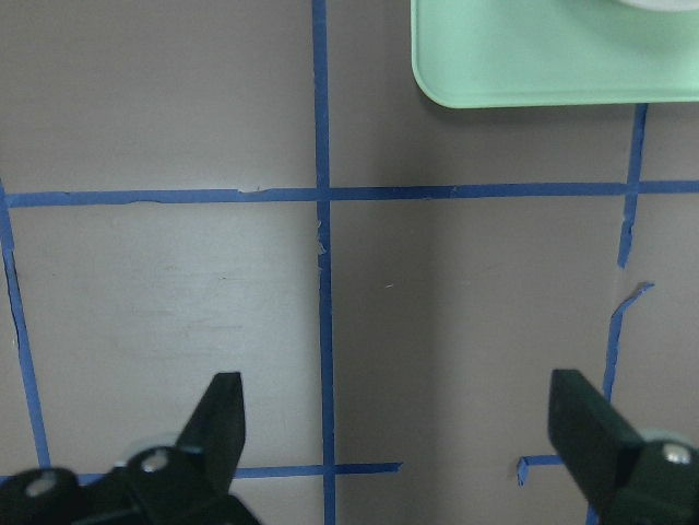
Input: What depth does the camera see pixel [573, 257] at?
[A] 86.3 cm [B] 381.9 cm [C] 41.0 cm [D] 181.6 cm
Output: C
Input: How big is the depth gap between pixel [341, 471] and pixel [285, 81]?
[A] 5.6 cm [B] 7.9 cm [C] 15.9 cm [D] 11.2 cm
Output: B
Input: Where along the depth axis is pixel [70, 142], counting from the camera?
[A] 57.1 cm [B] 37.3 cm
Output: B
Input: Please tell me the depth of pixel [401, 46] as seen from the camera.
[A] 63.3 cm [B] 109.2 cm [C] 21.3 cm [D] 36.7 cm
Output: D
